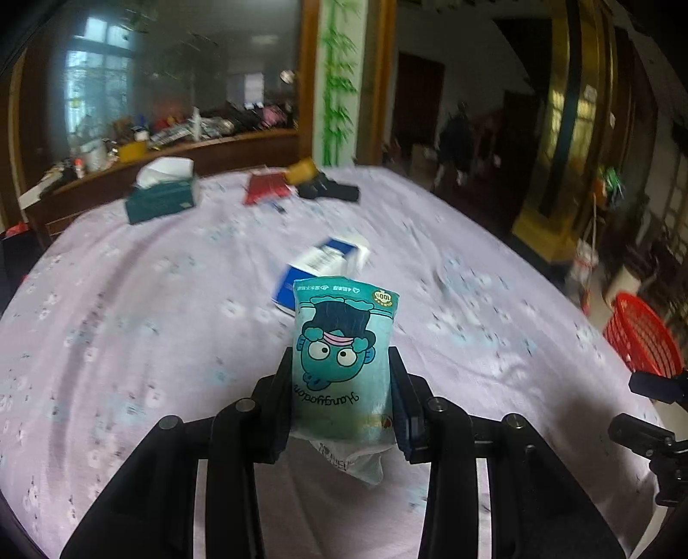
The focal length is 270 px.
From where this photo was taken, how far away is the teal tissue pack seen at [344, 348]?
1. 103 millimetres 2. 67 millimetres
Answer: 1.
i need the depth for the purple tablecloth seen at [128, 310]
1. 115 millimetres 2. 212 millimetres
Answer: 2.
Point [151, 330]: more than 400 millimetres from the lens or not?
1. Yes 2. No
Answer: 2.
